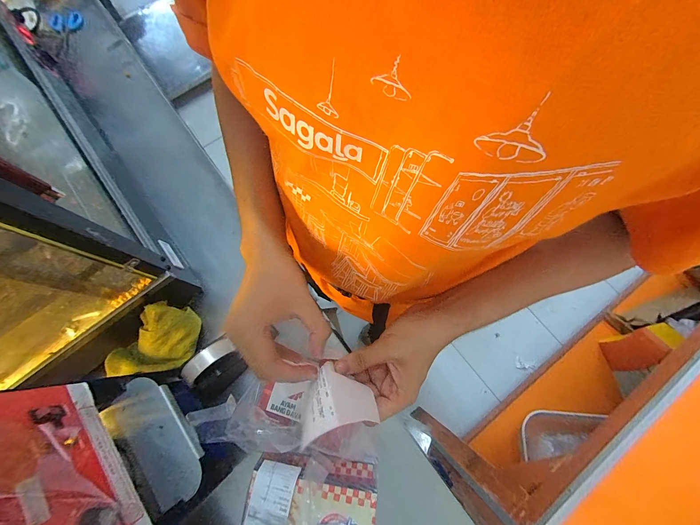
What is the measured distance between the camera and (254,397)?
474mm

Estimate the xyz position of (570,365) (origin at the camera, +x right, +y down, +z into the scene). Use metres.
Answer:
(0.932, 0.437, 1.251)

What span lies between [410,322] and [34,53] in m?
1.054

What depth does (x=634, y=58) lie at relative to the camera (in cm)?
10.6

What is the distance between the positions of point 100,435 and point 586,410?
146.7 cm

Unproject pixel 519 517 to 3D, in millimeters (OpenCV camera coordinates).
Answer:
(295, 445, 515)

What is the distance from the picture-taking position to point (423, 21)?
11.7cm

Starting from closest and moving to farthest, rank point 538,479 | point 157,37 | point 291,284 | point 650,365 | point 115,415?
point 291,284
point 115,415
point 538,479
point 650,365
point 157,37

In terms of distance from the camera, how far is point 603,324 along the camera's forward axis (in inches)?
50.10

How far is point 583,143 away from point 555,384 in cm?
144.2

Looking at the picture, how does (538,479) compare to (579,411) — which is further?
(579,411)

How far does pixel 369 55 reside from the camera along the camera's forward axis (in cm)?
13.7

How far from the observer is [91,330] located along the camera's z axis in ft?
1.526

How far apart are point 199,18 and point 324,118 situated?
0.201 metres

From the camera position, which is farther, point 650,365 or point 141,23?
point 141,23

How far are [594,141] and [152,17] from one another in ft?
9.243

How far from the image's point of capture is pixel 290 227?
0.332 m

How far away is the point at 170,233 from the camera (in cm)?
61.9

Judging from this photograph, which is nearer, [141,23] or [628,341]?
[628,341]

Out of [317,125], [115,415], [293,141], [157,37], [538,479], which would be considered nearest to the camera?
[317,125]

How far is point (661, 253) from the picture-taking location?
0.769 ft

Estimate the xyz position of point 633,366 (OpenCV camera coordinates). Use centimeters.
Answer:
(110.1, 40.5, 114.9)

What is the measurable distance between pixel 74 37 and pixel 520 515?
1.554 metres
